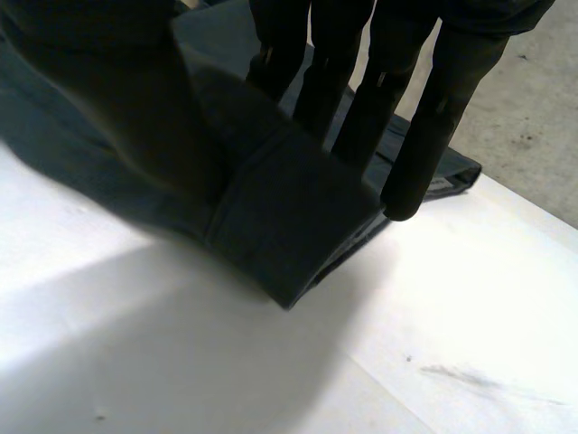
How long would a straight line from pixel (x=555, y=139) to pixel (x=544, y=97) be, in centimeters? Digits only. 6.4
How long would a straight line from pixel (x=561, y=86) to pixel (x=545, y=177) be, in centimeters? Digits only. 12.9
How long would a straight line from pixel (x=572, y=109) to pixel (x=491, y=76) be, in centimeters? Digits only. 11.6
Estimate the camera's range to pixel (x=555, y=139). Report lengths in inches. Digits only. 20.1
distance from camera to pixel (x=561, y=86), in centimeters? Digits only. 49.5
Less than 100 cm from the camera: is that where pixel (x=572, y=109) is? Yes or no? Yes
